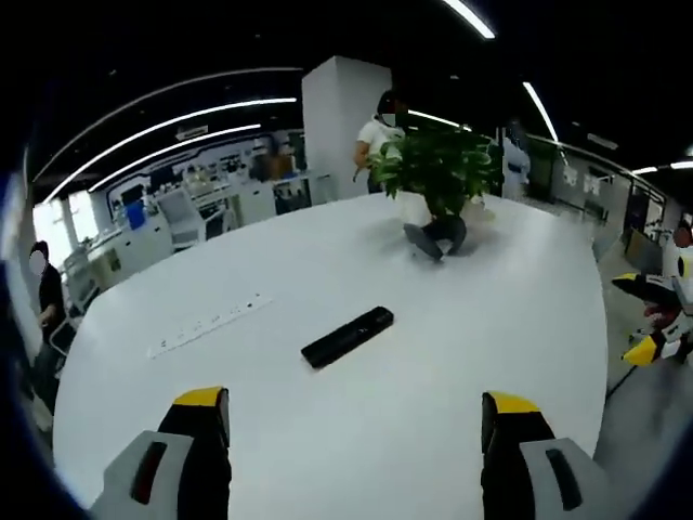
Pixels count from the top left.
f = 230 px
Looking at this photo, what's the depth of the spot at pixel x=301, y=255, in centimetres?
58.7 centimetres.

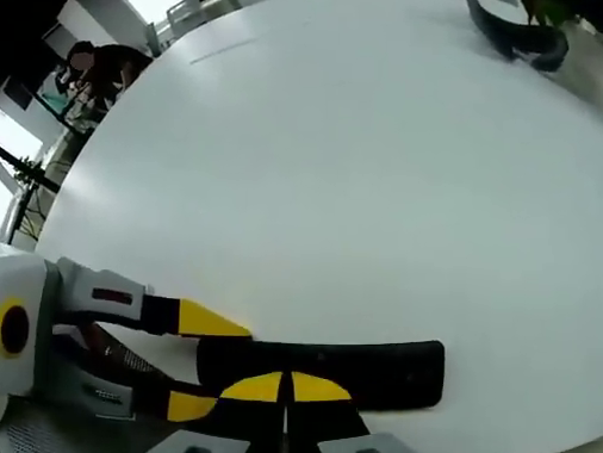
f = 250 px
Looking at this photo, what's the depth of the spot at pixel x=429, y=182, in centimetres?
16.5 centimetres.

